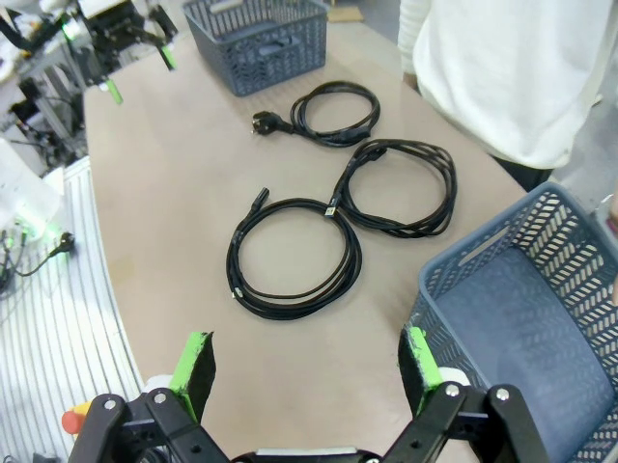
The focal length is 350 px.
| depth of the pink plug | No pink plug in this image. |
